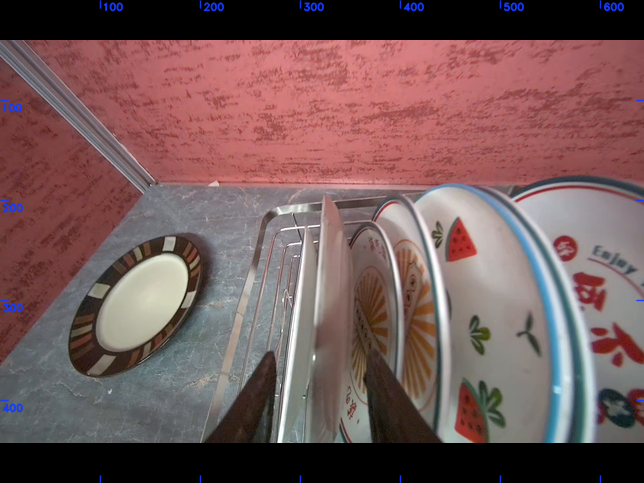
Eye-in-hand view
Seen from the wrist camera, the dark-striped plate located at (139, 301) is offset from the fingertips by 0.299 m to the left.
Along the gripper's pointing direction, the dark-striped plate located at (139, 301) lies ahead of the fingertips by 0.237 m.
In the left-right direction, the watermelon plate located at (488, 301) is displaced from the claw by 0.107 m to the right.
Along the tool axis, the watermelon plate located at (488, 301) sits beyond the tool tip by 0.045 m.
